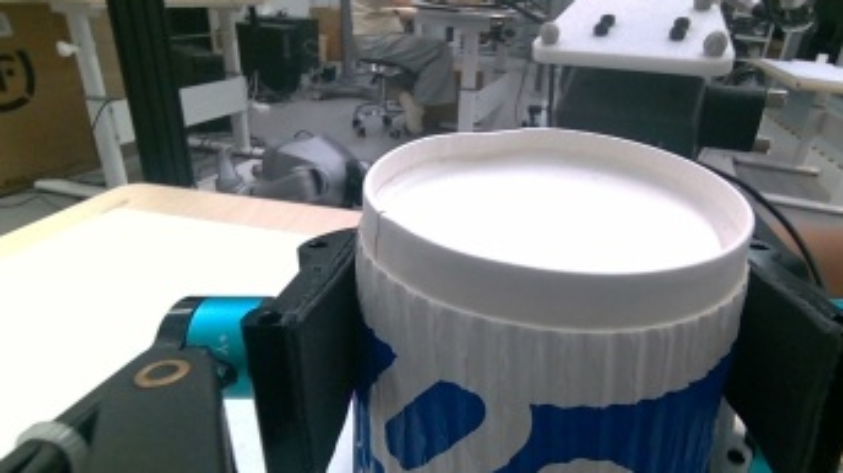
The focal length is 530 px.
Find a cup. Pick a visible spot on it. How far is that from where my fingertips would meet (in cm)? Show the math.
Where the fingertips would meet: pixel (528, 294), depth ≈ 11.4 cm
Cup: pixel (552, 371), depth ≈ 6.9 cm
Forward = object depth - fingertip depth = 6.9 - 11.4 = -4.5 cm
Right of the fingertips ≈ -0.1 cm
Down from the fingertips ≈ 0.7 cm
Total distance = sqrt(forward^2 + right^2 + down^2) = sqrt((-4.5)^2 + (-0.1)^2 + 0.7^2) = 4.6 cm
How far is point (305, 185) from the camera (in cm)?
186.8
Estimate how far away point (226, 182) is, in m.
2.063
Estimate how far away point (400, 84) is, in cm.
317.6
